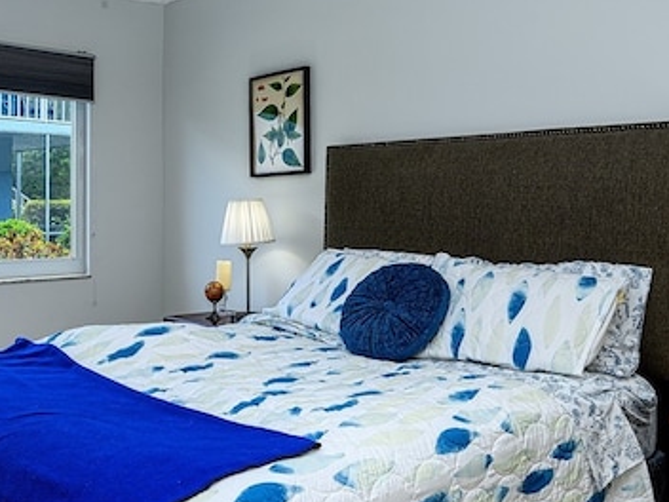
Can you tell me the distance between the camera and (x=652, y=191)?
9.19 ft

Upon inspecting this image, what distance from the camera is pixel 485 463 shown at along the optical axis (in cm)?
203

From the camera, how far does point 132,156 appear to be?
4841 mm

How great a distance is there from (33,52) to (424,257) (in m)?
2.65

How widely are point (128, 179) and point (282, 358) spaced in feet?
8.24

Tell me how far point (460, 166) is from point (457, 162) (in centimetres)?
3

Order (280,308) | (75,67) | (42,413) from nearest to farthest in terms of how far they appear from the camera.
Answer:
(42,413) → (280,308) → (75,67)

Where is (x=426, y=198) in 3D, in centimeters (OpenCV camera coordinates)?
(40, -23, 342)

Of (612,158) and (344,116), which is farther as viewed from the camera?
(344,116)

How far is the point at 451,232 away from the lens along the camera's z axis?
3.33 metres

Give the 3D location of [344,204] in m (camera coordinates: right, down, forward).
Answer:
(0.05, -0.23, 3.77)

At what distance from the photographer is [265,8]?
14.0 ft

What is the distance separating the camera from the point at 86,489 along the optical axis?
149 centimetres

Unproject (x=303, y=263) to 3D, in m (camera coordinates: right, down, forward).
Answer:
(-0.17, 0.06, 4.12)

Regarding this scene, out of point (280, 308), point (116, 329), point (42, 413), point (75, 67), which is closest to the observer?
point (42, 413)

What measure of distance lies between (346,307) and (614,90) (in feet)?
4.22

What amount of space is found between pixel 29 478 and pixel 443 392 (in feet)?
3.85

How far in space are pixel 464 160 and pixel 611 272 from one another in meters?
0.80

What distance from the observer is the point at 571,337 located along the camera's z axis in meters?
2.58

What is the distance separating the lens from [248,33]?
4360 mm

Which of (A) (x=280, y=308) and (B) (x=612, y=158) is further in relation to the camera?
(A) (x=280, y=308)

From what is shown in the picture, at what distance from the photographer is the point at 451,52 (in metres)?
3.44

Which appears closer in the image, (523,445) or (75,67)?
(523,445)
